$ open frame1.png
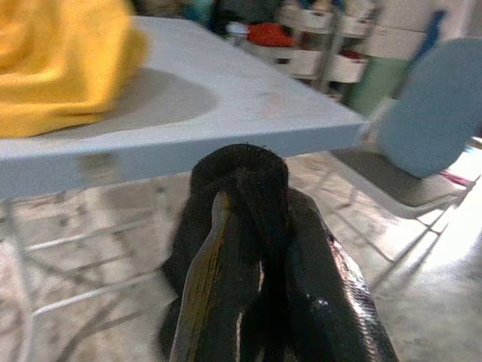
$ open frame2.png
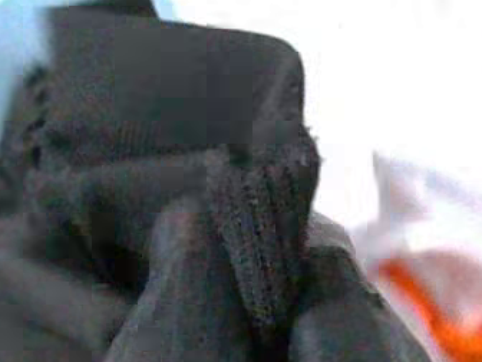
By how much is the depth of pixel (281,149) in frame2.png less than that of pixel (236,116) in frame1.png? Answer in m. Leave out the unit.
0.350

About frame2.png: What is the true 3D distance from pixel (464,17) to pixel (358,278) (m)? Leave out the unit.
1.071

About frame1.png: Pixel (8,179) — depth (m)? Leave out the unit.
0.278

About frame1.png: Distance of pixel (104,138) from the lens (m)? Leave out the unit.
0.320

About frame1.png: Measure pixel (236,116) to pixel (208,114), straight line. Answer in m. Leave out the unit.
0.038

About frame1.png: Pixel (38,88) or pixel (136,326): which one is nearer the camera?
pixel (38,88)

